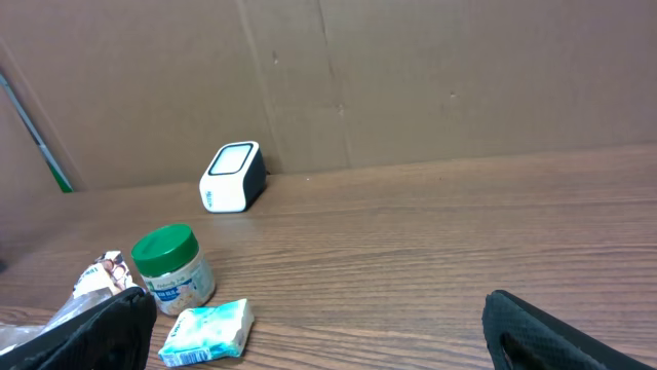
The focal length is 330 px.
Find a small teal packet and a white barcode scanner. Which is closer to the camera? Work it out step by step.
Small teal packet: pixel (208, 334), depth ≈ 30.1 cm
White barcode scanner: pixel (231, 186), depth ≈ 56.1 cm
Compare the depths: 30.1 < 56.1
Closer to the camera: small teal packet
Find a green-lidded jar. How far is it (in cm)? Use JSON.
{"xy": [175, 268], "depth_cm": 34.9}
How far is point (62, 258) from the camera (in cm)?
56.2
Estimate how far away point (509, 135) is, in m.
0.552
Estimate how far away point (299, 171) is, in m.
0.694
